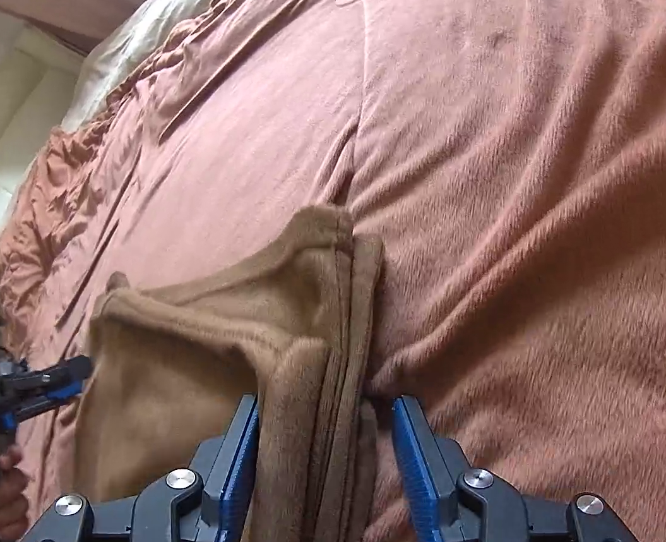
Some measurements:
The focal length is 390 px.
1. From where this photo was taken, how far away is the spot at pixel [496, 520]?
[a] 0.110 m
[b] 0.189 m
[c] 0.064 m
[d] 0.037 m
[c] 0.064 m
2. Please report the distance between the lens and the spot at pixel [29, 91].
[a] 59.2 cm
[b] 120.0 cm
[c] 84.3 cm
[b] 120.0 cm
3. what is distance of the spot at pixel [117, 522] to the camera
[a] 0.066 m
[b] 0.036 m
[a] 0.066 m
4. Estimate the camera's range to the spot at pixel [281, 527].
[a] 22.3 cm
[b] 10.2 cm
[b] 10.2 cm
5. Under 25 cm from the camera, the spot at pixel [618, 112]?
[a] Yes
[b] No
[a] Yes
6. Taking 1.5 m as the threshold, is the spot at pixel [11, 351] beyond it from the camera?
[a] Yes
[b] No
[b] No
